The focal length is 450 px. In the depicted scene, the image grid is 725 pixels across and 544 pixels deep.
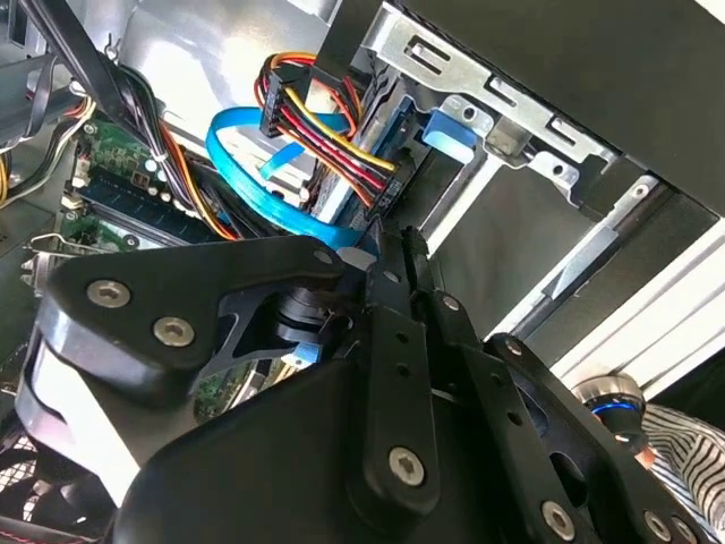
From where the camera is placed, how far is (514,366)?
0.373 ft

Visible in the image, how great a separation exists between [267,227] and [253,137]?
0.242 ft

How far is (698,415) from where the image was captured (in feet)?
1.991

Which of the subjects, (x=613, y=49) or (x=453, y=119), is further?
(x=453, y=119)

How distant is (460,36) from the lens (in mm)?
112

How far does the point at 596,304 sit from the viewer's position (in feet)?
0.514

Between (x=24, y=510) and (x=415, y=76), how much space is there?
1.203 ft

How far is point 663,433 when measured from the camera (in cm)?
66.6

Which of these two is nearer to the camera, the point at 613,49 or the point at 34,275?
the point at 613,49

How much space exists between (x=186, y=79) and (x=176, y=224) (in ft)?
0.308

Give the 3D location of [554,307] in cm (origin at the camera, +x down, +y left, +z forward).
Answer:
(1.4, -6.9, 16.1)

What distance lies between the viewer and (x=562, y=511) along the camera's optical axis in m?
0.070

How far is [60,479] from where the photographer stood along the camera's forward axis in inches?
12.57

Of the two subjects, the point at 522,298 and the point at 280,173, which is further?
the point at 280,173

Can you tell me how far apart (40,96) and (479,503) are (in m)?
0.254

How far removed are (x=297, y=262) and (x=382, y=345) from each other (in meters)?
0.032

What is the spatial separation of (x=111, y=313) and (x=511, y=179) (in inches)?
9.34

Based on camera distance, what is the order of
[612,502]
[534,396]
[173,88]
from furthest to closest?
[173,88] > [534,396] > [612,502]

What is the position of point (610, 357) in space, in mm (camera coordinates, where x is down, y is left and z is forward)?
(81, -228, 407)

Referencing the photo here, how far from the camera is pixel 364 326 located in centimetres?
9.7

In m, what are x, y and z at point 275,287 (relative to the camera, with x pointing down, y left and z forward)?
(0.004, 0.019, 0.102)

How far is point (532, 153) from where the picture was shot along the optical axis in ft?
0.474

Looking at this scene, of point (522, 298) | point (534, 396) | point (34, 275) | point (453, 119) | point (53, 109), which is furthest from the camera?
point (34, 275)
